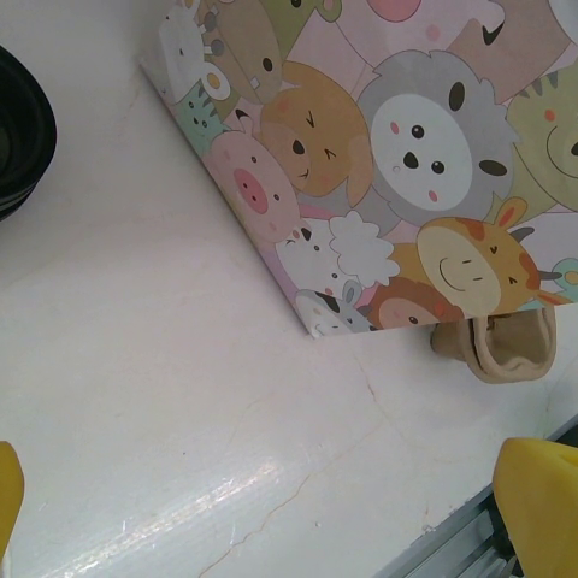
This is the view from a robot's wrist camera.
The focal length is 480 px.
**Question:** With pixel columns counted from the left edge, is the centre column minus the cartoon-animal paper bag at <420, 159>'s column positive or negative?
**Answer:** negative

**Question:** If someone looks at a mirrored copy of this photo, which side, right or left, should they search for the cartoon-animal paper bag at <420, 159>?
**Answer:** left

